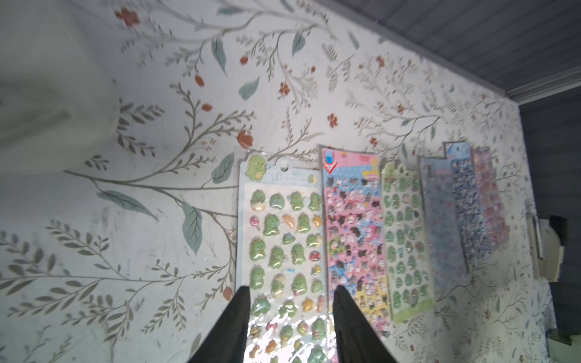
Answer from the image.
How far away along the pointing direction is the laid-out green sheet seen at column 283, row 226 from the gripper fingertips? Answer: About 10.3 centimeters.
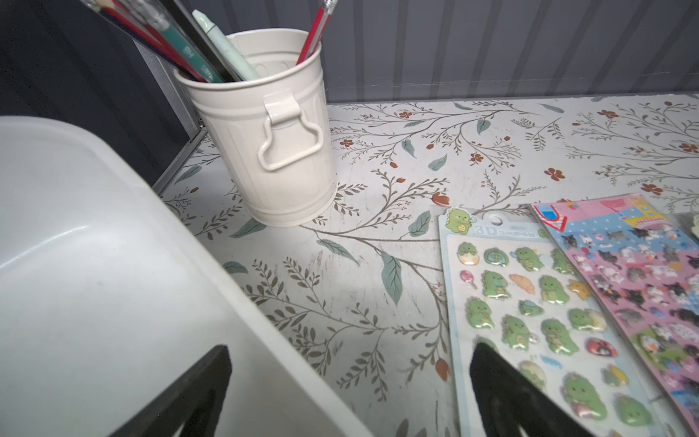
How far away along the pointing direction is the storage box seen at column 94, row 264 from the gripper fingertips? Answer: About 4.2 centimeters.
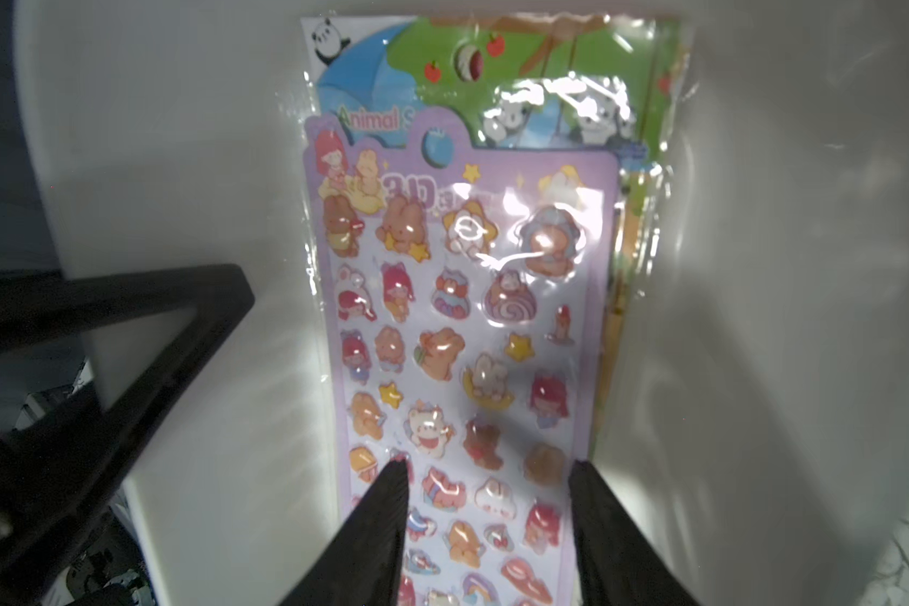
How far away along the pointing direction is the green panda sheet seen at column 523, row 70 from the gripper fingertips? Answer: About 3.3 centimeters.
